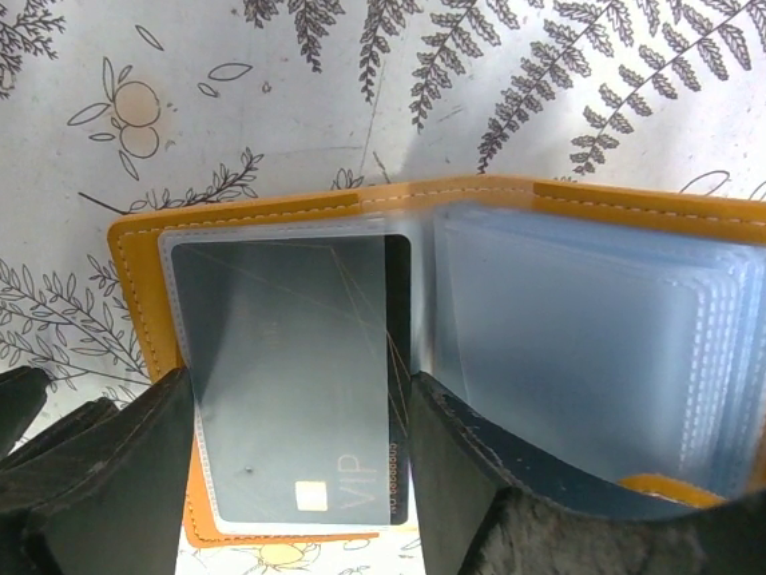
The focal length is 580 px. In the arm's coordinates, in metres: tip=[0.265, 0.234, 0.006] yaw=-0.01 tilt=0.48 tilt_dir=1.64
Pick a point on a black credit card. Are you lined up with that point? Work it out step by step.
Black credit card: at (293, 304)
Where the gripper would land: (302, 385)
Offset right in the image ≈ -0.001 m
Offset up in the image ≈ 0.024 m
Image right, in the arm's axes = (cos(yaw), sin(yaw)) = (cos(-0.01), sin(-0.01)) = (1.000, -0.010)
Image up, in the arm's axes = (-sin(yaw), cos(yaw)) = (0.010, 1.000)
Move = offset right * image right + offset up * image up = -0.001 * (1.000, -0.010) + 0.024 * (0.010, 1.000) = (-0.001, 0.024) m
New position = tip + move = (0.265, 0.234) + (-0.001, 0.024) = (0.264, 0.258) m
Distance to move = sqrt((-0.001)^2 + 0.024^2) = 0.024 m
Lined up (within 0.02 m)? 0.024 >= 0.02, so no
